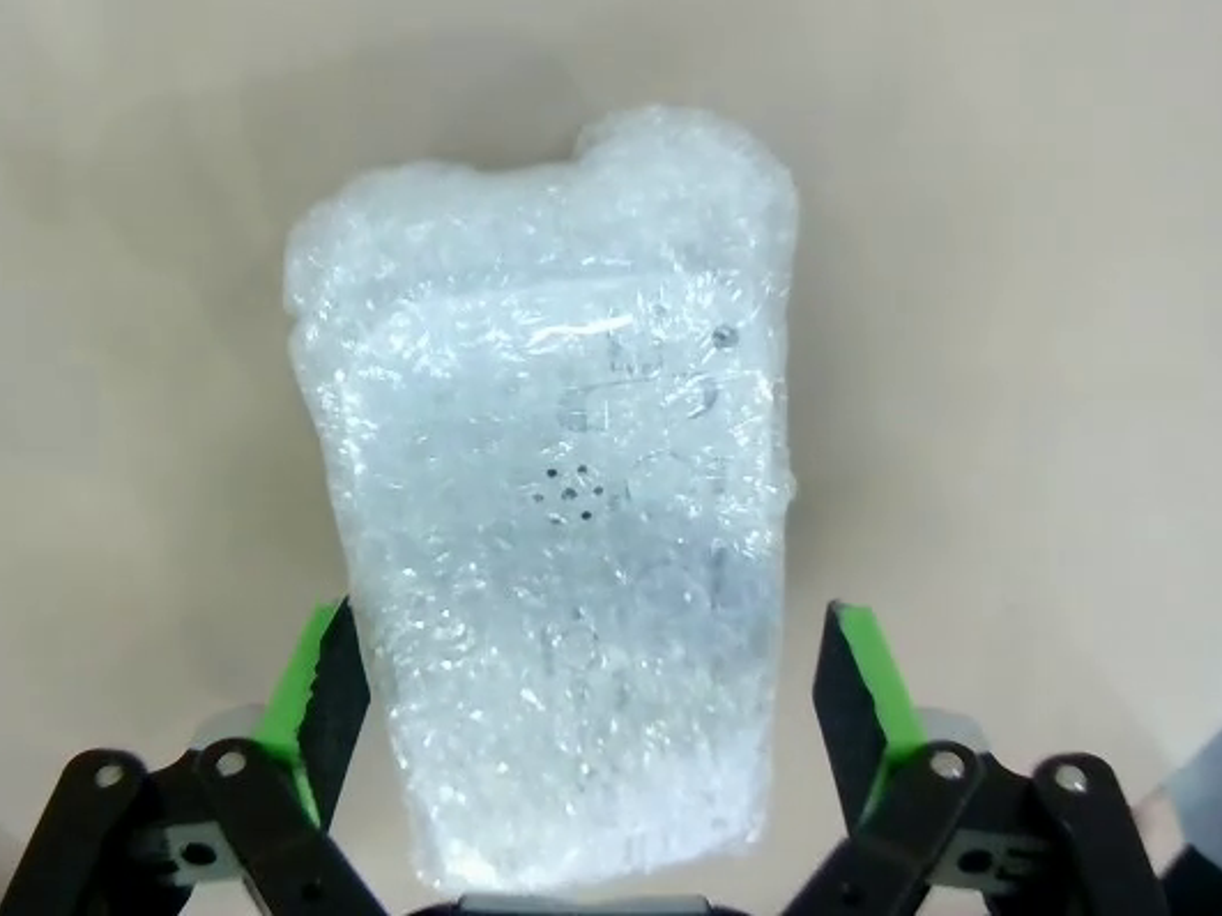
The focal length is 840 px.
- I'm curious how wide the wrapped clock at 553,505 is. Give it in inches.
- 3.0 inches.
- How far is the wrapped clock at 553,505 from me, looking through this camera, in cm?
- 13.3 centimetres.
